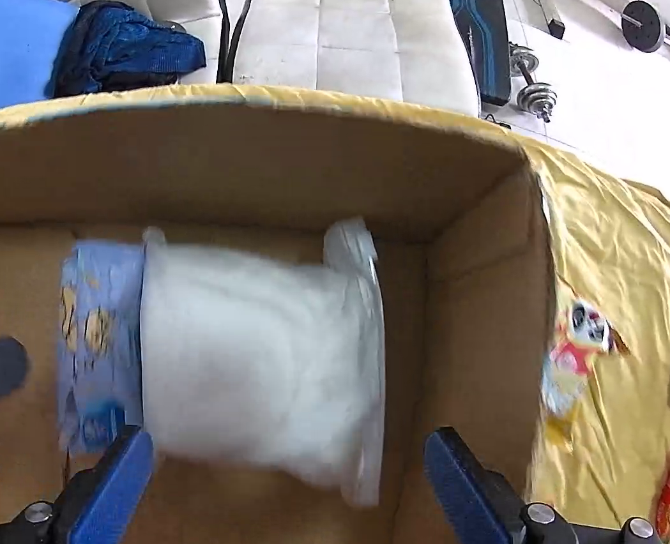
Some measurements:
Input: What depth would a depth sensor at the camera report for the surface at (185, 341)?
Output: About 136mm from the camera.
Input: What depth would a depth sensor at the camera report for the surface at (465, 481)?
Output: About 85mm from the camera.
Input: What depth would a depth sensor at the camera report for the surface at (29, 435)?
Output: About 168mm from the camera.
Input: What depth would a depth sensor at the camera report for the surface at (233, 186)?
Output: About 158mm from the camera.
